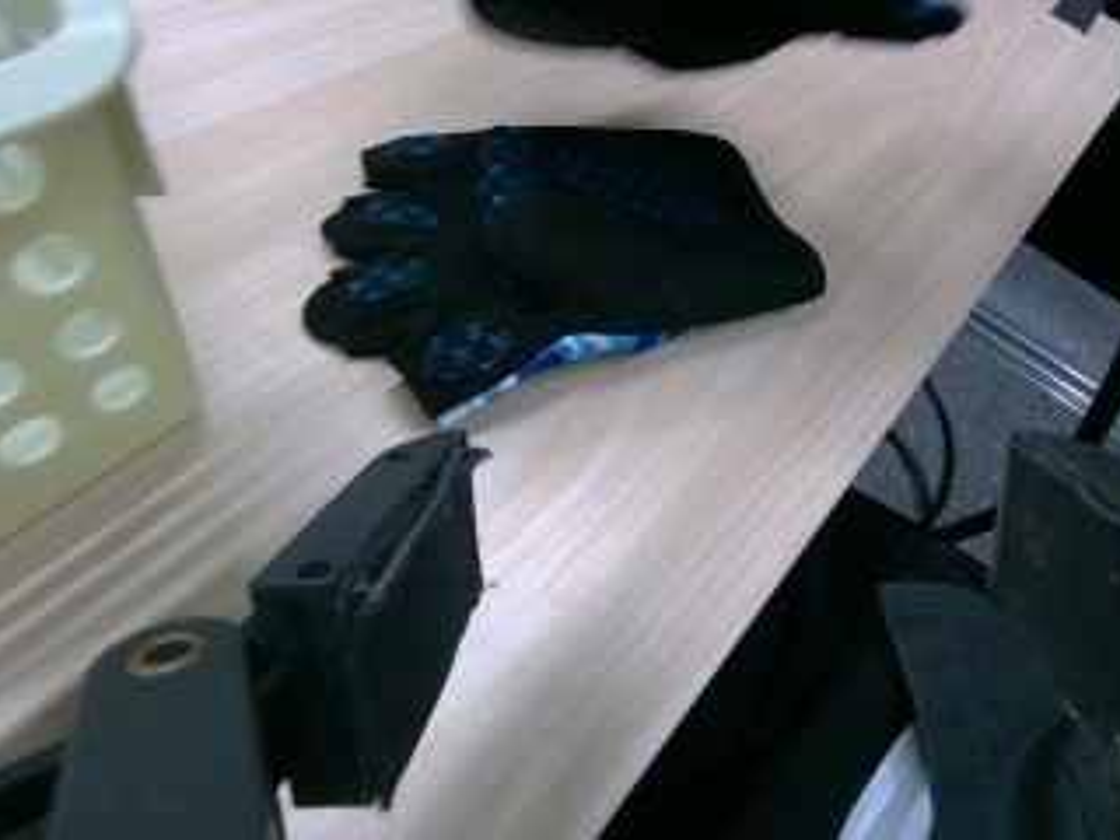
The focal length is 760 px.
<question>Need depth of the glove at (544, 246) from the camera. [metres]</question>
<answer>It's about 0.178 m away.</answer>
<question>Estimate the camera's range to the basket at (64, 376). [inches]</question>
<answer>4.7 in.</answer>
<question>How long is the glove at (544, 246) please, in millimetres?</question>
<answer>My estimate is 129 mm.</answer>
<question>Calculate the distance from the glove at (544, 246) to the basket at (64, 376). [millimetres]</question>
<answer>They're about 95 mm apart.</answer>
